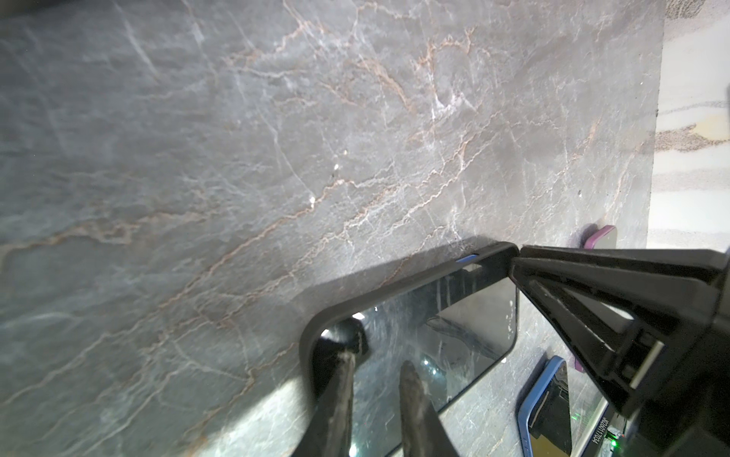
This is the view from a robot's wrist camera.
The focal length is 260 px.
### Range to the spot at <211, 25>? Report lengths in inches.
about 2.9 inches

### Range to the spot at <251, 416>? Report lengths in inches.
about 3.6 inches

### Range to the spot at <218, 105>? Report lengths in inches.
about 3.0 inches

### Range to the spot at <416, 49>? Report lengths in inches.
about 4.6 inches

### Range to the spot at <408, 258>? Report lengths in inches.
about 5.0 inches

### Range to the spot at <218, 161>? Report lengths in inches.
about 3.1 inches

